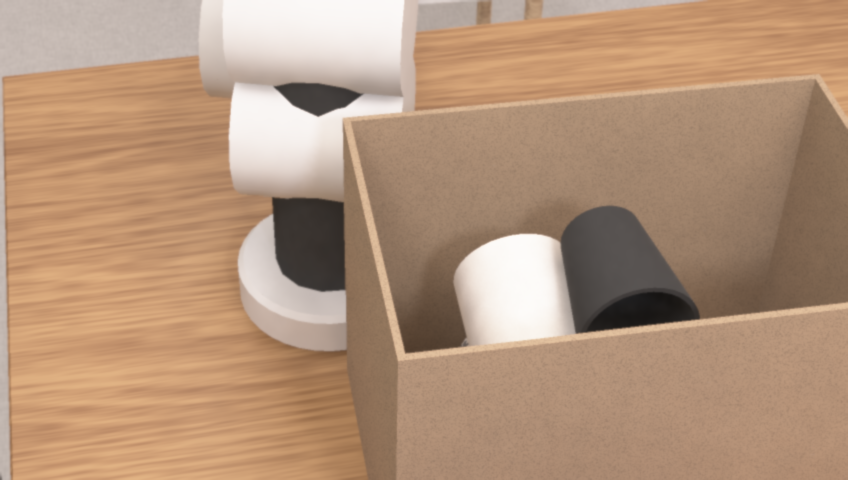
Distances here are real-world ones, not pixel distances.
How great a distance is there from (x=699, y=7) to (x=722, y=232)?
1.445ft

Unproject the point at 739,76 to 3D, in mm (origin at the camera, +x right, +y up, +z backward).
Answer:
(278, 144, -1287)

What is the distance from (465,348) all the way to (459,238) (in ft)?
0.729

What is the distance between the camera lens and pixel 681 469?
82.5 cm

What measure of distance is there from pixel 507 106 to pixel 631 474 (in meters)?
0.230

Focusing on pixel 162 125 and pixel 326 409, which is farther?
pixel 162 125

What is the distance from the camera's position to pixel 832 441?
2.734ft

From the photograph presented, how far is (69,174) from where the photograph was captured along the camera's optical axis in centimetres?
116.6

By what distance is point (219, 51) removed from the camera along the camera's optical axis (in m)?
1.038

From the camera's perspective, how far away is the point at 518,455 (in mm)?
790

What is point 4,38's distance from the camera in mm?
2870

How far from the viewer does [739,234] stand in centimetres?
99.0

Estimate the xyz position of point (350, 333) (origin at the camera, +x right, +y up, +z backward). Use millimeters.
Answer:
(-48, -62, -962)

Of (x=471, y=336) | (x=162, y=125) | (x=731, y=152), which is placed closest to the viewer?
(x=471, y=336)

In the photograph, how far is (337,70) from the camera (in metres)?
0.894

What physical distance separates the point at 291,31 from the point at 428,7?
213.7 cm

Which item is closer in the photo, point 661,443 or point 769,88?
point 661,443
